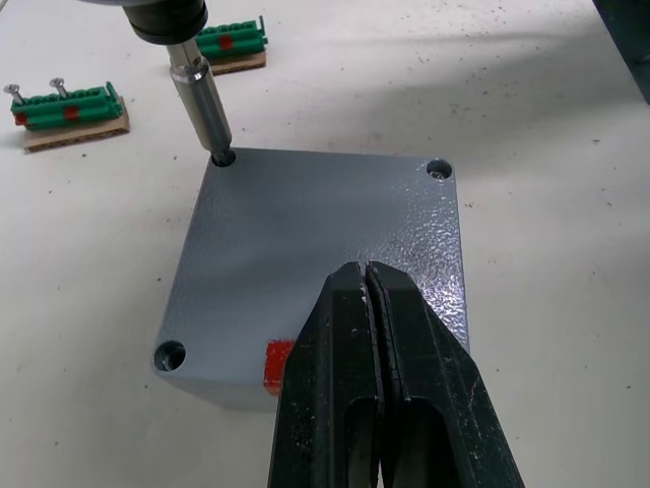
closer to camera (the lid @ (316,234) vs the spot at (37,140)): The lid @ (316,234).
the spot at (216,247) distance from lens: 11 cm.
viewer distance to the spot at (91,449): 13 cm.
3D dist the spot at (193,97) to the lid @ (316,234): 5 cm.
